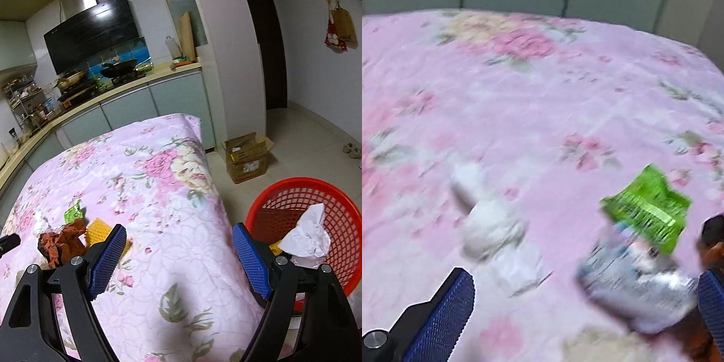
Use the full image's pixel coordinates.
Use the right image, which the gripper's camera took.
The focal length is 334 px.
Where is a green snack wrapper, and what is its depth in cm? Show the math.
Position in the image: (649, 207)
Edges: (627, 186), (679, 237)
Size in the image = sqrt((679 - 627)^2 + (237 - 186)^2) = 73 px
Actual size ≈ 5.0 cm
Distance = focal length * actual size / size in the image = 334 * 5.0 / 73 = 22.9 cm
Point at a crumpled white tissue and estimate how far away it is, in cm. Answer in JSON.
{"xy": [490, 225], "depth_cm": 18.7}
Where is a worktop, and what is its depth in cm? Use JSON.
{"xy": [476, 87], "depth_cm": 30.6}
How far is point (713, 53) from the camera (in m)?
1.037
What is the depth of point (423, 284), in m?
0.173
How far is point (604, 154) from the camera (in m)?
0.278
